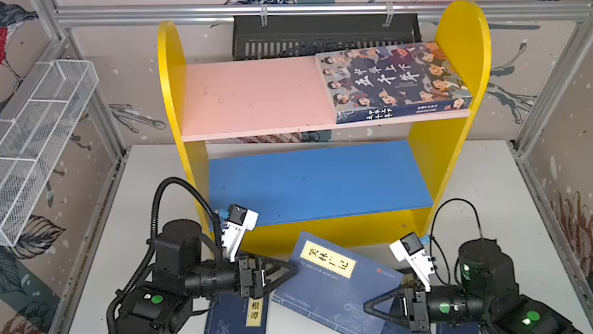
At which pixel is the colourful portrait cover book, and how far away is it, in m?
(401, 80), 0.734 m
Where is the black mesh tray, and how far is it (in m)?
(282, 37), 0.962 m
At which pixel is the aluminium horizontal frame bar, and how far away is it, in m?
(74, 14), 0.926 m
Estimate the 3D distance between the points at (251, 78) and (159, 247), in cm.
35.5
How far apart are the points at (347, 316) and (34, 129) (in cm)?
69.8
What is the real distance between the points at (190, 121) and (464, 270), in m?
0.488
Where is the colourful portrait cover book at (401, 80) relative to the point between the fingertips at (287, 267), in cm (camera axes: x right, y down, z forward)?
19.8, -32.5, -0.2
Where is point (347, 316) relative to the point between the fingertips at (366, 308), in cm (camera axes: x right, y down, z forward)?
-3.1, 1.1, -0.6
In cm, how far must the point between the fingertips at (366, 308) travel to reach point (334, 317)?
5.5
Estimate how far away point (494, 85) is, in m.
1.125
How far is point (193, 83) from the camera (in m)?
0.773
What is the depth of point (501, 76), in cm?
109.8
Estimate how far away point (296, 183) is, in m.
0.961
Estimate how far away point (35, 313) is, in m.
0.898
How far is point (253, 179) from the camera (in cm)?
96.6
